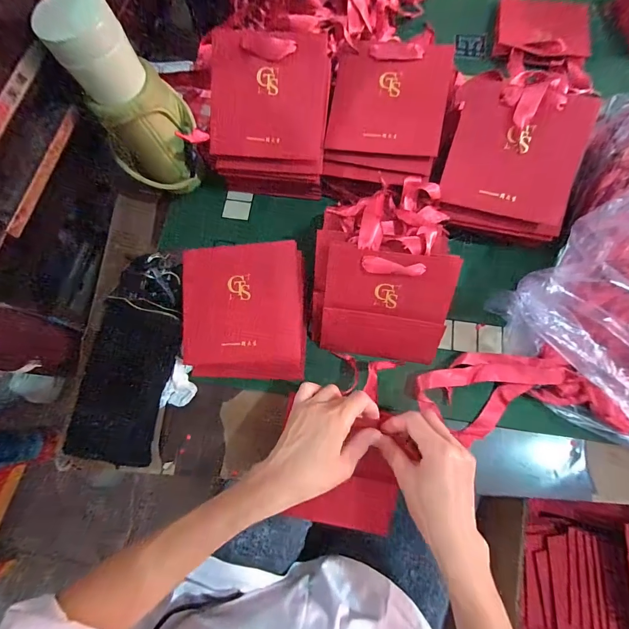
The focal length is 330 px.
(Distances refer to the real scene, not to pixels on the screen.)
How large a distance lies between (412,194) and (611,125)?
0.29m

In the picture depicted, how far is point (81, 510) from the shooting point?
0.89 meters

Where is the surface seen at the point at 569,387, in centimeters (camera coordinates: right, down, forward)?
(28.9, 8.3, 37.5)

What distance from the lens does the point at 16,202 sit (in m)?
0.32

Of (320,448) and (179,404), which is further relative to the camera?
(179,404)

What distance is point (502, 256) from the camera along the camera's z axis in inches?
17.13

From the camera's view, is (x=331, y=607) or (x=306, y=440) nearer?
(x=306, y=440)

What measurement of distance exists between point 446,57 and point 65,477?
45.78 inches

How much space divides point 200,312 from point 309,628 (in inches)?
14.63

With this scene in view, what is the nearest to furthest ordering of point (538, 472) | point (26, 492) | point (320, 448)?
1. point (320, 448)
2. point (538, 472)
3. point (26, 492)

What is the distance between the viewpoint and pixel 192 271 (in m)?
0.39

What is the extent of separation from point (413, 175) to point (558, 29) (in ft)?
1.31

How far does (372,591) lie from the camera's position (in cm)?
41.5

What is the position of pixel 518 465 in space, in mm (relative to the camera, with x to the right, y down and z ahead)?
(246, 182, 399)

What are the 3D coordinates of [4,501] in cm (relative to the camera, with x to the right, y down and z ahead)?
(-68.9, 41.6, 73.4)

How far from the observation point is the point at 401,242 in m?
0.35

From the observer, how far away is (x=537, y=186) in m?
0.38

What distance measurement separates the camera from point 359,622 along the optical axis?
1.272 feet

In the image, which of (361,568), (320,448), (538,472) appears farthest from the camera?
(361,568)

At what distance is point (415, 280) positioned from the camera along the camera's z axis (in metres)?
0.37

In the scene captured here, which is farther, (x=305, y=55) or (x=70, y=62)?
(x=305, y=55)

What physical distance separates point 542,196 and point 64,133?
1.756ft

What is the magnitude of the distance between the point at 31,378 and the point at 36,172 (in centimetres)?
75.0
